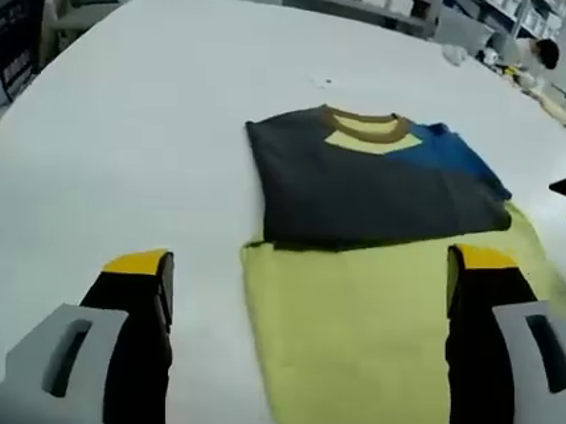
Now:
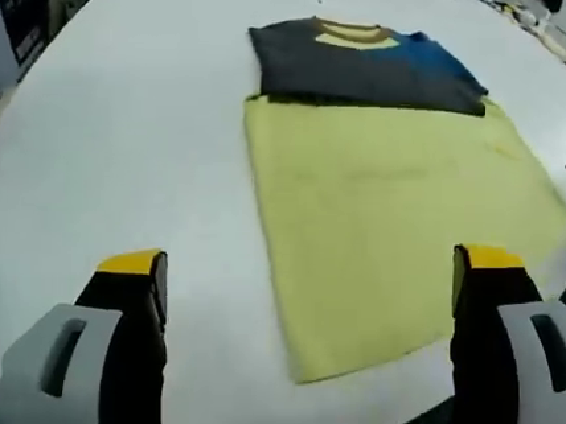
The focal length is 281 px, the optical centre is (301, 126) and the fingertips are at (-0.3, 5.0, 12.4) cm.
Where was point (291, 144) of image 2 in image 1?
[305, 320]
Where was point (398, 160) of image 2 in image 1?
[425, 319]
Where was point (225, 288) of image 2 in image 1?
out of view
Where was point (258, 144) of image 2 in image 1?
[265, 329]
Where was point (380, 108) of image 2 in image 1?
[405, 248]
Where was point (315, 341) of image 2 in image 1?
out of view
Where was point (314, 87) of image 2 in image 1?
[330, 227]
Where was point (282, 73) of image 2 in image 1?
[290, 205]
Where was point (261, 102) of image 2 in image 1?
[264, 251]
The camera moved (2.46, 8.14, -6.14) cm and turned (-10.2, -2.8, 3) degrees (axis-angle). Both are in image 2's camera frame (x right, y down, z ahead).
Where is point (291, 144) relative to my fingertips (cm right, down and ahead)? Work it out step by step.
Match in image 1: (305, 320)
Lens distortion: too large to triangulate
Estimated depth ~ 23.8 cm
Right of the camera = (x - centre x) * depth / focal length = (291 - 301) * 23.8 / 281 = -0.8 cm
Down from the camera = (y - centre y) * depth / focal length = (144 - 126) * 23.8 / 281 = 1.5 cm
Offset = (right, down, depth) - fingertips = (-0.8, 1.5, 23.8) - (-0.3, 5.0, 12.4) = (-0.5, -3.5, 11.4) cm
Between the fingers? no
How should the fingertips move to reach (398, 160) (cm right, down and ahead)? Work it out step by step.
Match in image 1: (425, 319)
Lens distortion: too large to triangulate
Estimated depth ~ 24.5 cm
Right of the camera ~ 8.9 cm
Down from the camera ~ 3.1 cm
Offset = (right, down, depth) - fingertips = (8.9, 3.1, 24.5) - (-0.3, 5.0, 12.4) = (9.2, -1.9, 12.1) cm
Between the fingers? no
